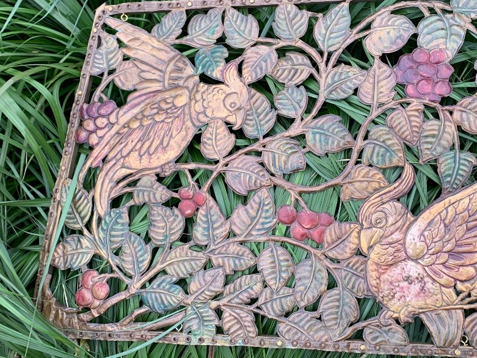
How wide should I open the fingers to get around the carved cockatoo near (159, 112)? 9.2 inches.
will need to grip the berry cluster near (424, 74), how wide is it 3.5 inches.
